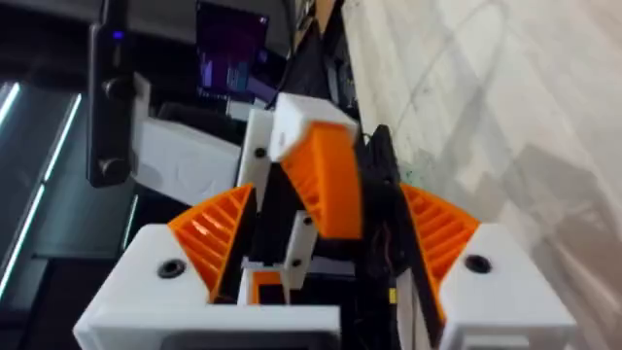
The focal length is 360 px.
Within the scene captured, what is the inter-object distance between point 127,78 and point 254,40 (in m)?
1.759

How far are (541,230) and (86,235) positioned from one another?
4.147 metres

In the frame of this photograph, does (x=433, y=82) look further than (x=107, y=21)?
Yes

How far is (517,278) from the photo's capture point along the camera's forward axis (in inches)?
5.49

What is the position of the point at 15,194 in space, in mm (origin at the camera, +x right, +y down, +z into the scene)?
(-2769, 236, 3275)

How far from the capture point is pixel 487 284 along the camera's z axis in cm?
13.7

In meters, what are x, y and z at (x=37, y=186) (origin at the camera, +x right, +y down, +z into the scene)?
(-2.667, 0.161, 3.408)

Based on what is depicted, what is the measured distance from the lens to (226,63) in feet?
6.589

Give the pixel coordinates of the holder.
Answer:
[311,122]

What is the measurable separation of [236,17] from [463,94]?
1.697 metres

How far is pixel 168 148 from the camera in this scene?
26.5cm

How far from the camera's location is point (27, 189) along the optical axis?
11.000 ft

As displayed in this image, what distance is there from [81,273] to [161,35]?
2.251 metres

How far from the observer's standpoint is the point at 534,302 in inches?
5.09

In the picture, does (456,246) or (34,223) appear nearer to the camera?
(456,246)

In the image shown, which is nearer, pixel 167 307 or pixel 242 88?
pixel 167 307

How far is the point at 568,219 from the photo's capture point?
0.220 m

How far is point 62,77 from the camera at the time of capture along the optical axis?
10.706 feet
